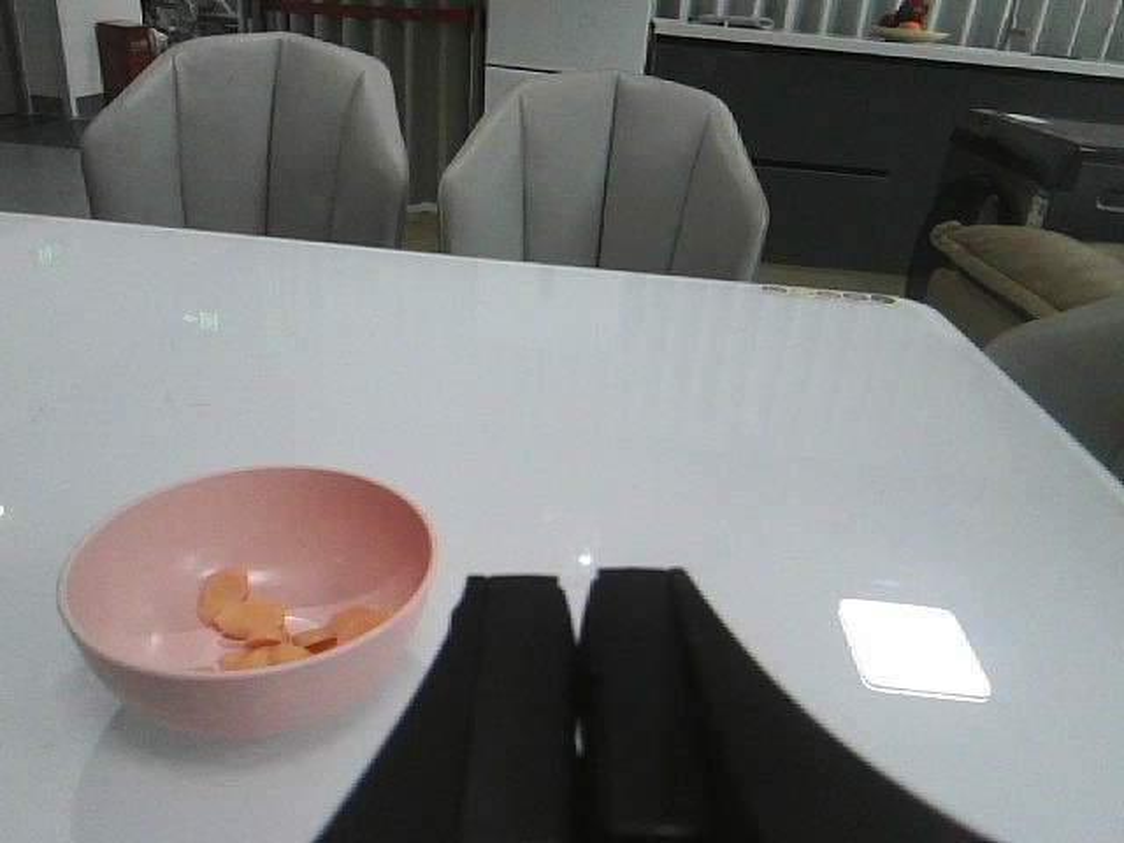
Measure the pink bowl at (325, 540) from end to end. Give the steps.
True size ≈ 13.1 cm
Endpoints: (77, 645), (434, 556)
Apparent size = √((434 - 77)² + (645 - 556)²) = 368 px
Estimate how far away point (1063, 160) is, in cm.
159.2
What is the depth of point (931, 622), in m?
0.426
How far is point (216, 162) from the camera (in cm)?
131.7
